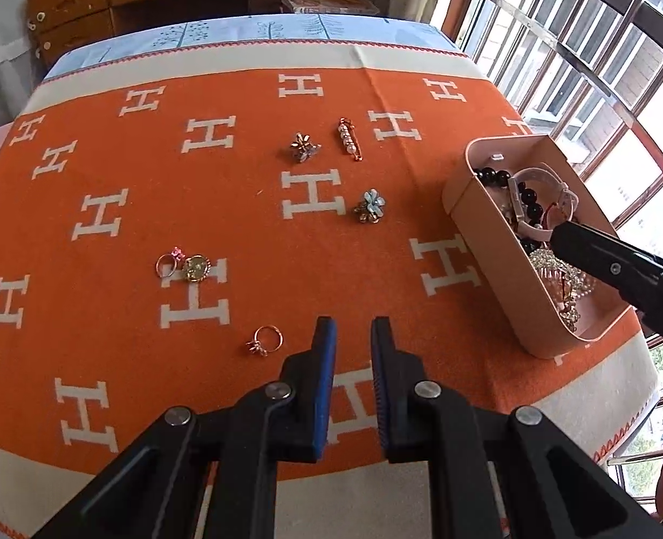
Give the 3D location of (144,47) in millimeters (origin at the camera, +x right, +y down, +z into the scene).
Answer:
(-273, -300, 332)

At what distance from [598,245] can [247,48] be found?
0.414m

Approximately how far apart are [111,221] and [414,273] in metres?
0.230

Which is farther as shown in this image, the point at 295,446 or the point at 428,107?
the point at 428,107

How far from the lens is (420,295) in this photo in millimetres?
217

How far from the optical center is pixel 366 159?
267 mm

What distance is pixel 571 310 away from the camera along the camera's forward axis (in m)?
0.204

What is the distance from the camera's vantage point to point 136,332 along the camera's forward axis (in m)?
0.182

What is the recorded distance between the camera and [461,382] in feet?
0.628

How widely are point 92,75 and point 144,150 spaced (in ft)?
0.705

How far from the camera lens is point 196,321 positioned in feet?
0.629

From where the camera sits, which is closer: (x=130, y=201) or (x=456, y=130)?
(x=130, y=201)

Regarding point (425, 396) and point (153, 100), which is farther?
point (153, 100)

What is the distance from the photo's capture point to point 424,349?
0.656 ft

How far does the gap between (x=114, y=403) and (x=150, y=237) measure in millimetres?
117

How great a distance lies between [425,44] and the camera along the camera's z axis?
1.326 ft

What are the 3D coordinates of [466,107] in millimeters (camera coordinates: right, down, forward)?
(156, -185, 328)
